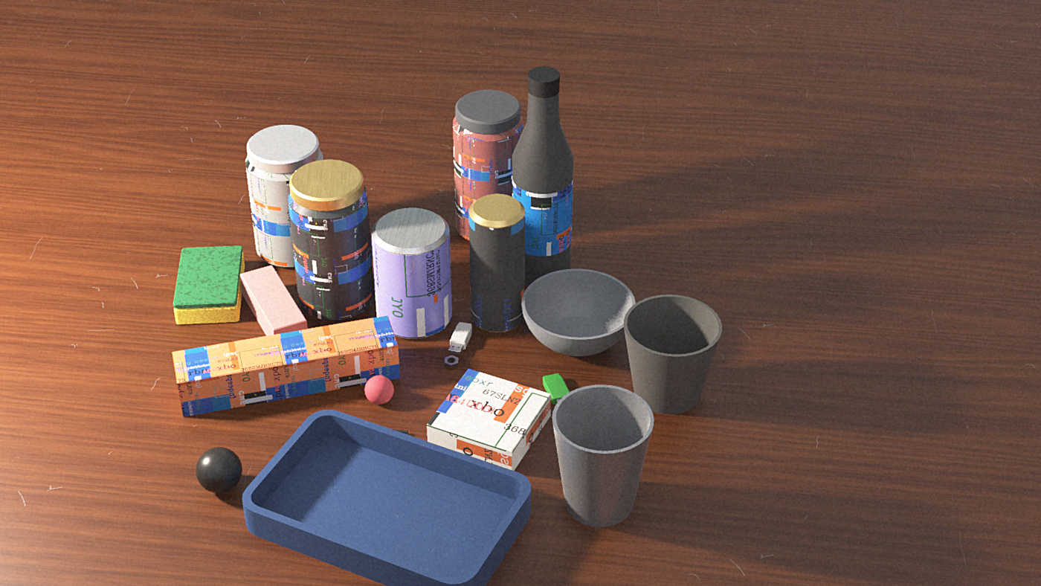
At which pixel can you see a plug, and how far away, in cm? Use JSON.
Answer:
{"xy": [555, 387], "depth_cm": 148.3}

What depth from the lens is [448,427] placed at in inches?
55.48

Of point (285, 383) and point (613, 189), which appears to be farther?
point (613, 189)

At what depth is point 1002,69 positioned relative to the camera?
196.4cm

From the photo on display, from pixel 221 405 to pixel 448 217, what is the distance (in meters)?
0.367

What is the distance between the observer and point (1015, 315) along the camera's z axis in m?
1.581

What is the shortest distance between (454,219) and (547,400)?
33.5cm

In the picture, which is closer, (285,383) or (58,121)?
(285,383)

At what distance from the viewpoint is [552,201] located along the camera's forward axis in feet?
5.089

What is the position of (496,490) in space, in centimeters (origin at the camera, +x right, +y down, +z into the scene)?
(-2.1, 17.1, 137.7)

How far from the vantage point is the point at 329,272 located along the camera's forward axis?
5.007 feet

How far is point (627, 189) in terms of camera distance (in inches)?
69.09

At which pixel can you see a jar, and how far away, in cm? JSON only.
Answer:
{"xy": [331, 239], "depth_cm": 150.3}

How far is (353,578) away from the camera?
4.286 ft

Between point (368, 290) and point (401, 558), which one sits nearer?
point (401, 558)

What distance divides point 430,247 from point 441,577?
1.141 feet

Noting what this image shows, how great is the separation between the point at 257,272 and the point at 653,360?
1.393ft

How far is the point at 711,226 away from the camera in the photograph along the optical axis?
66.91 inches

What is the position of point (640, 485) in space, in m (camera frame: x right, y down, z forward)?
(0.105, 0.169, 1.391)
